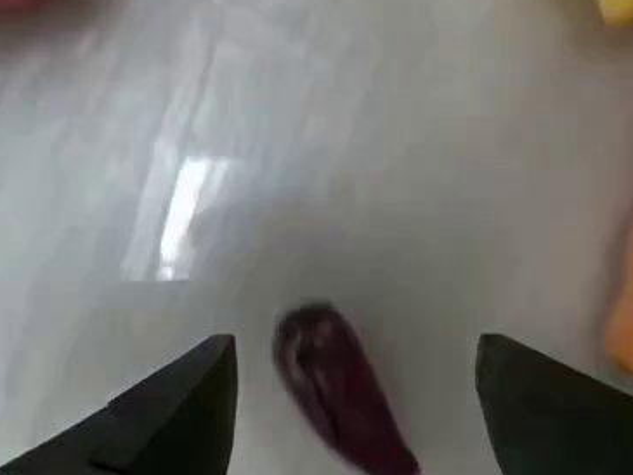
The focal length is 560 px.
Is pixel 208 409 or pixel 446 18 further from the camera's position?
pixel 446 18

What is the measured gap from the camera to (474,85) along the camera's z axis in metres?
0.164

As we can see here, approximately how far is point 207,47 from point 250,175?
3.7 cm

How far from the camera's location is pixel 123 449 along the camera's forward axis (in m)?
0.062

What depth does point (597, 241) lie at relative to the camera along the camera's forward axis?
0.166 m

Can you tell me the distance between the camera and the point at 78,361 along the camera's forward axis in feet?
0.505

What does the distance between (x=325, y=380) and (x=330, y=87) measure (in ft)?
0.266

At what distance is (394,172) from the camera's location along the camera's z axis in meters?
0.161

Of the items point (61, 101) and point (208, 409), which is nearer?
point (208, 409)

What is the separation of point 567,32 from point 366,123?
65mm

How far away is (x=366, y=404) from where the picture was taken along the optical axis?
0.140 metres

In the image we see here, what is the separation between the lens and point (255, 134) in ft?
0.520

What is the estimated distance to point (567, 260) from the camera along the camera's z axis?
6.50 inches

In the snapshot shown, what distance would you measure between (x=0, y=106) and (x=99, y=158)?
1.18 inches

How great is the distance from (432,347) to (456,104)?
70mm

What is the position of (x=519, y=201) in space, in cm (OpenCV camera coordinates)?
(5.9, -1.0, 16.4)

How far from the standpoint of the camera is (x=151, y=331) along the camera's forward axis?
0.510 ft

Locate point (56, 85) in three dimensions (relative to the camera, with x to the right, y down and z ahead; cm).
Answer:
(-7.1, -4.2, 15.4)

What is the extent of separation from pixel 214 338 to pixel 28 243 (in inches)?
3.16

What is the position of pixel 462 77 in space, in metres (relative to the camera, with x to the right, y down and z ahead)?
(0.042, -0.046, 0.163)

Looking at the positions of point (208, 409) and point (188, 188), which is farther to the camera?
point (188, 188)
